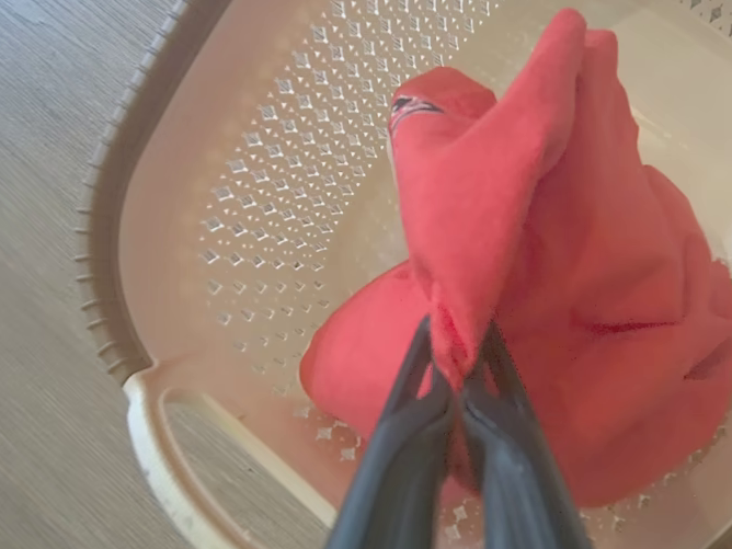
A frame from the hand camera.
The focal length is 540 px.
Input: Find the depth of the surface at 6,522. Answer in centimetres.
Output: 43.5 cm
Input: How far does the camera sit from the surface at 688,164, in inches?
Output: 10.4 in
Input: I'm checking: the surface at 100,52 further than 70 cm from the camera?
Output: no
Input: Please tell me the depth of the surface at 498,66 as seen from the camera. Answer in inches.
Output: 11.0 in
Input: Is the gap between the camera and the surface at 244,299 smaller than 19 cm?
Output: no
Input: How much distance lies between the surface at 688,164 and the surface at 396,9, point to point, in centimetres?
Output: 17.4 cm
